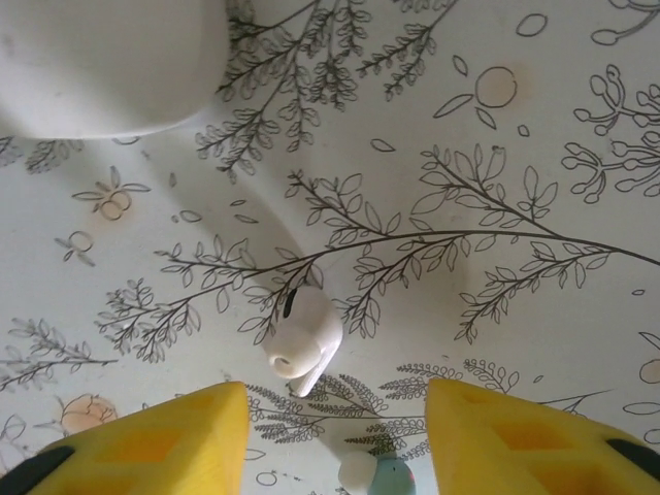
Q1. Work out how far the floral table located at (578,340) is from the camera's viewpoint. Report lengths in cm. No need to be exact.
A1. 11 centimetres.

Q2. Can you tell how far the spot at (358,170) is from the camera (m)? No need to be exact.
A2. 0.10 metres.

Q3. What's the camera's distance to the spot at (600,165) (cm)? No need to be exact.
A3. 9 centimetres.

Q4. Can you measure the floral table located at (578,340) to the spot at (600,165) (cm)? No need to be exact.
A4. 5 centimetres.

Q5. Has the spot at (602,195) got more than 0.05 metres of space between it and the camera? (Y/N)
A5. Y.

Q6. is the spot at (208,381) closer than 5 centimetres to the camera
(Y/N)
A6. N.

